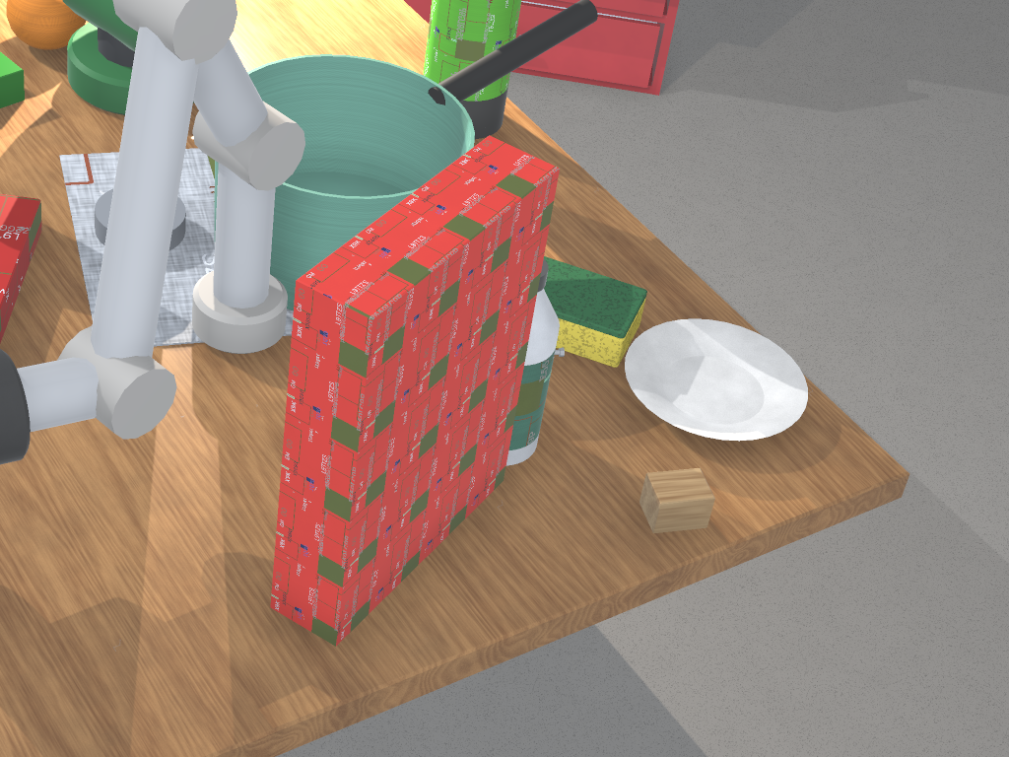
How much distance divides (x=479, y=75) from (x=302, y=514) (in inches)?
20.02

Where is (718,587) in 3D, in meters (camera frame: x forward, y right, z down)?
(2.630, 0.292, 0.285)

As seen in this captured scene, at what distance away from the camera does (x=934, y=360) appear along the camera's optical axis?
308.2cm

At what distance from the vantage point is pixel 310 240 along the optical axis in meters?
1.44

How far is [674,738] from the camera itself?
2.42 metres

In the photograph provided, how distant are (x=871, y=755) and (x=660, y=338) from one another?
1119mm

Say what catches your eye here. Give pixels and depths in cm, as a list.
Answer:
- box (406, 382): 114.4 cm
- block (676, 500): 134.0 cm

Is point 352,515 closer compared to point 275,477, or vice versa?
point 352,515

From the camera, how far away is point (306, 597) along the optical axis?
122.7 cm

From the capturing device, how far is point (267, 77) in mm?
1542

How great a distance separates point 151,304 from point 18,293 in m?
0.26

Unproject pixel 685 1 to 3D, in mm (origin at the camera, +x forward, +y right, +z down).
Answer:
(3873, 363, -756)

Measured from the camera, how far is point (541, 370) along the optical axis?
4.395 feet

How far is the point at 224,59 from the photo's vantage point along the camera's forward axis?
126.0 cm

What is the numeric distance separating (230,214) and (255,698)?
1.195ft

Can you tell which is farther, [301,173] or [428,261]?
[301,173]

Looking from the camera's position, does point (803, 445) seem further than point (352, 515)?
Yes

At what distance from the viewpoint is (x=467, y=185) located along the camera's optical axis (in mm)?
1173
